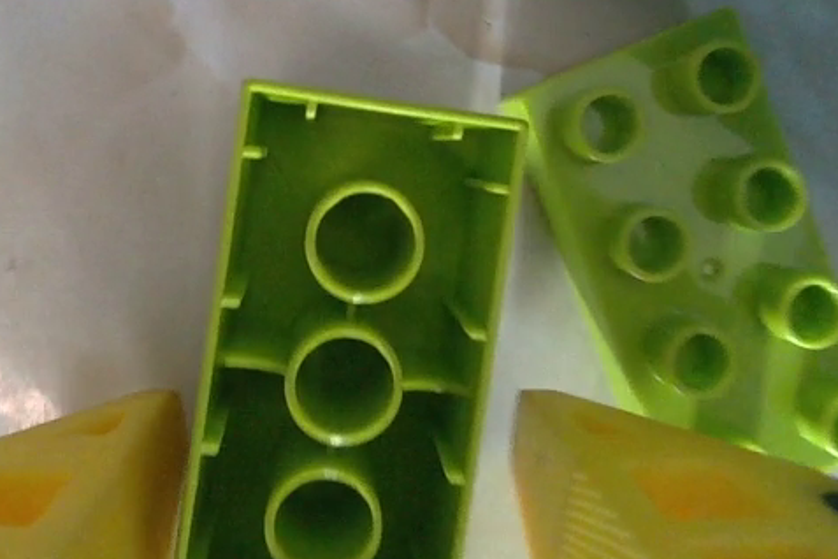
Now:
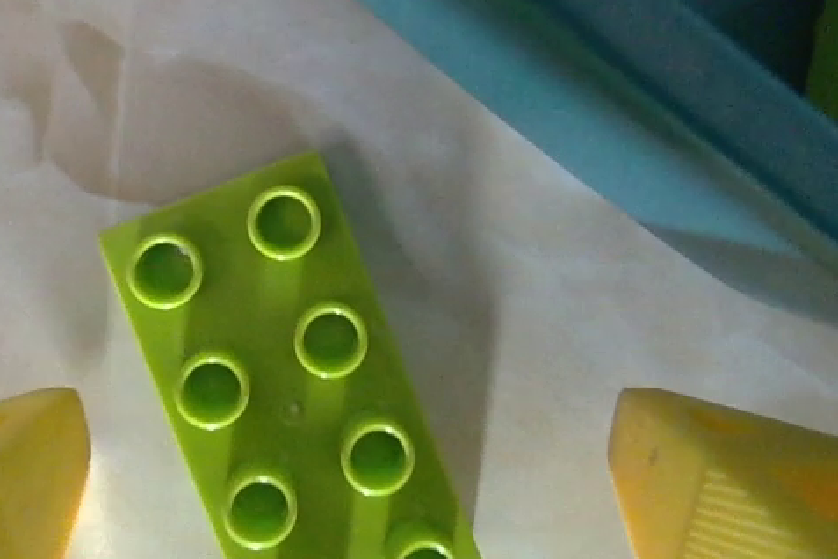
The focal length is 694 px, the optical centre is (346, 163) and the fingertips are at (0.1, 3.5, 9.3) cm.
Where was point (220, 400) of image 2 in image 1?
[654, 255]
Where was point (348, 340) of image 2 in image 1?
[770, 198]
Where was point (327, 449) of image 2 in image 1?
[747, 307]
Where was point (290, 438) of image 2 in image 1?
[709, 297]
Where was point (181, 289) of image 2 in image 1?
[619, 144]
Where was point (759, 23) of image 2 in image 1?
out of view
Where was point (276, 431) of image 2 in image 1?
[694, 291]
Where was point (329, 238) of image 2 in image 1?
[761, 92]
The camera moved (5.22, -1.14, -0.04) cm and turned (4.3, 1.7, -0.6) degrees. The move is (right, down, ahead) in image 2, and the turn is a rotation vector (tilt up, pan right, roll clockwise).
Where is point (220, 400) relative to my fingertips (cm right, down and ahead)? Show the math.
Match in image 1: (654, 255)
Lens distortion: small
Without the rotation = (654, 255) rotated by (-4.3, -1.7, 0.6) degrees = (632, 310)
Shift in x = 632 - 220 = 412 px
Pixels from centre = 632 - 346 = 286 px
Depth = (focal length * move right - pixels from centre * move ahead) / shift = (694 * 5.22 - 286 * (-0.04)) / 412 = (3622.68 - (-11.44)) / 412 = 3634.12 / 412 = 8.8 cm
Right of the camera = (x - centre x) * depth / focal length = (220 - 346) * 8.8 / 694 = -1.6 cm
Down from the camera = (y - centre y) * depth / focal length = (400 - 163) * 8.8 / 694 = 3.0 cm
Offset = (right, down, depth) - fingertips = (-1.6, 3.0, 8.8) - (0.1, 3.5, 9.3) = (-1.7, -0.5, -0.5) cm
If I closed now, would that point be between the fingertips? yes
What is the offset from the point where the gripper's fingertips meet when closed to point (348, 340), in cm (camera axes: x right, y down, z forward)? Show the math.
Match in image 1: (770, 198)
Lens distortion: small
Without the rotation = (770, 198) rotated by (-4.3, -1.7, 0.6) degrees = (744, 254)
Shift in x = 744 - 348 = 396 px
Pixels from centre = 744 - 346 = 398 px
Depth = (focal length * move right - pixels from centre * move ahead) / shift = (694 * 5.22 - 398 * (-0.04)) / 396 = (3622.68 - (-15.92)) / 396 = 3638.6 / 396 = 9.2 cm
Right of the camera = (x - centre x) * depth / focal length = (348 - 346) * 9.2 / 694 = 0.0 cm
Down from the camera = (y - centre y) * depth / focal length = (340 - 163) * 9.2 / 694 = 2.3 cm
Offset = (right, down, depth) - fingertips = (0.0, 2.3, 9.2) - (0.1, 3.5, 9.3) = (-0.1, -1.2, -0.1) cm
If I closed now, would that point be between the fingertips? maybe
